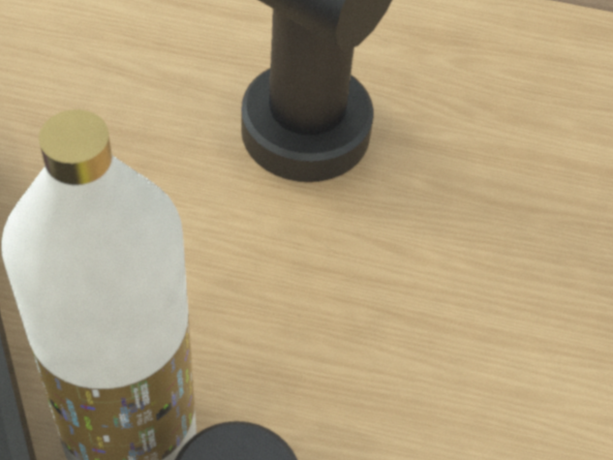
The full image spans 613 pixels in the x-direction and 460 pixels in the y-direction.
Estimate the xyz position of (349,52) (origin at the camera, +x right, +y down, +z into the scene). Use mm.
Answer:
(31, -127, 786)

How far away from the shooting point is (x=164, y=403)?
2.042 ft

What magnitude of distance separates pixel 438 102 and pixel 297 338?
25.5 centimetres

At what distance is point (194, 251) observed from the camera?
0.82 metres

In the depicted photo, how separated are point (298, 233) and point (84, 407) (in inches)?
10.78

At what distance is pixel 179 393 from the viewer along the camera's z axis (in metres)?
0.64

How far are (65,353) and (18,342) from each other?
22.8 cm

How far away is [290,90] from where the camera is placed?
0.81m

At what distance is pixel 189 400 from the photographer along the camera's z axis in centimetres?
66.5

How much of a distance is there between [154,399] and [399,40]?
0.46 meters

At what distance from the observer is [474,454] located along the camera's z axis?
736 millimetres

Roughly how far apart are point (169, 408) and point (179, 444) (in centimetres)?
6.1

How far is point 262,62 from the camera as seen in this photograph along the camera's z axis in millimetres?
928

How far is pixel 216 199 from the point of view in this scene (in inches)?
33.25

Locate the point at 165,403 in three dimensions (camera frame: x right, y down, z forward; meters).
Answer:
(-0.080, 0.099, 0.623)

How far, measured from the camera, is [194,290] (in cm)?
79.7

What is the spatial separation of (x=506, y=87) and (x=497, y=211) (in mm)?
131

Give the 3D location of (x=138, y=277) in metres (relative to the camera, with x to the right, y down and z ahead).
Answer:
(-0.079, 0.022, 0.517)
